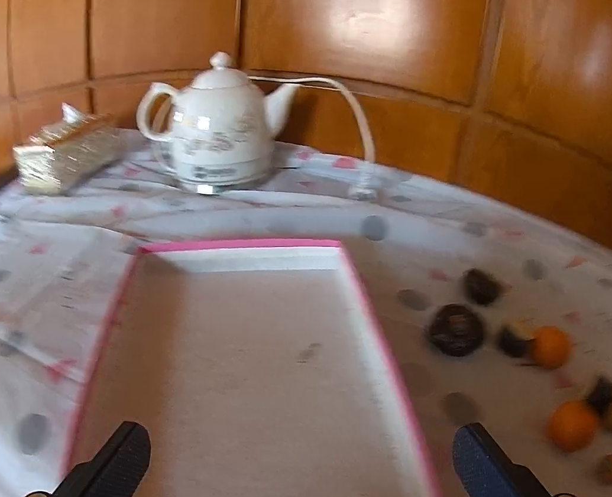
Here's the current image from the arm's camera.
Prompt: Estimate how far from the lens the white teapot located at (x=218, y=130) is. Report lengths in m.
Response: Around 0.448 metres.

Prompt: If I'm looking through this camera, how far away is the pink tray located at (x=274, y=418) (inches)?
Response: Around 7.9 inches.

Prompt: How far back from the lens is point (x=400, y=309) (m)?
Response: Around 0.306 metres.

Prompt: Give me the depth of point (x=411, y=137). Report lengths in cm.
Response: Around 53.7 centimetres.

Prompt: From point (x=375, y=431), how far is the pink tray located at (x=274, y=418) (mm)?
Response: Around 63 millimetres.

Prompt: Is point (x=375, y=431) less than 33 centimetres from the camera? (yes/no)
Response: Yes.

